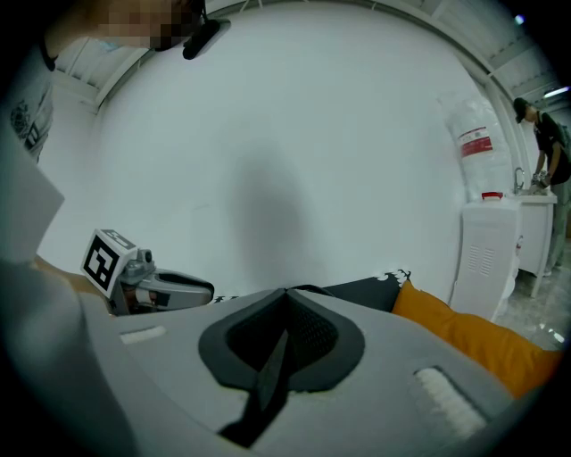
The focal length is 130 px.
distance from camera to the surface at (216, 266):
0.493 meters.
the surface at (398, 140) depth from viewpoint:
0.373 meters.
the surface at (166, 290) distance from lens:
0.121 meters.
